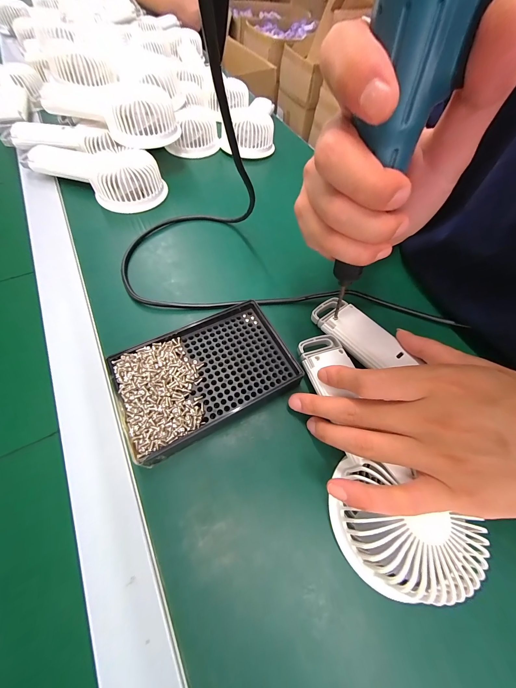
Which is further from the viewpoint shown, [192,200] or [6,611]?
[6,611]

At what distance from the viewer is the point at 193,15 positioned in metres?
0.736

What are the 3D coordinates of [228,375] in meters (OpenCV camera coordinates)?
(-0.025, 0.026, 0.212)

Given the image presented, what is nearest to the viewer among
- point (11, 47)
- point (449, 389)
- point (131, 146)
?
point (449, 389)

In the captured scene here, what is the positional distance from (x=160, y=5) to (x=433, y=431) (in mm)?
1223

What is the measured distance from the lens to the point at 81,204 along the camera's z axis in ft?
1.048

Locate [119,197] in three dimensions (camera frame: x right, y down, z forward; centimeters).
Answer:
(-17.2, -18.2, 31.1)

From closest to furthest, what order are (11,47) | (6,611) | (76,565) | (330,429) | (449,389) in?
(449,389)
(330,429)
(6,611)
(76,565)
(11,47)

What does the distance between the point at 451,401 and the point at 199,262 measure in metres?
0.263

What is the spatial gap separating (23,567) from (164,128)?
803mm

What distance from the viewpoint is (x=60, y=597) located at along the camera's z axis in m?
0.469

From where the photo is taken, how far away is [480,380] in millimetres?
144

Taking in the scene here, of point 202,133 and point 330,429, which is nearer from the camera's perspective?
point 330,429

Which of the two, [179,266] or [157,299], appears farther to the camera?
[179,266]

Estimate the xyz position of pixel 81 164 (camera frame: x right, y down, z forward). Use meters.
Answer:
(-0.225, -0.229, 0.318)

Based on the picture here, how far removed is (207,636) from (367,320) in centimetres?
49.3

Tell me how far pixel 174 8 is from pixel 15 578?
1452 millimetres

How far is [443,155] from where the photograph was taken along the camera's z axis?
0.417 feet

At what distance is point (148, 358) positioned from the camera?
0.204 m

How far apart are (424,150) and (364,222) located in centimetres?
4.6

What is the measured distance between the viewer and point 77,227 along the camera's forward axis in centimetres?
30.0

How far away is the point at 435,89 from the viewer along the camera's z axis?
0.102 meters

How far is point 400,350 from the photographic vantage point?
21.5 centimetres
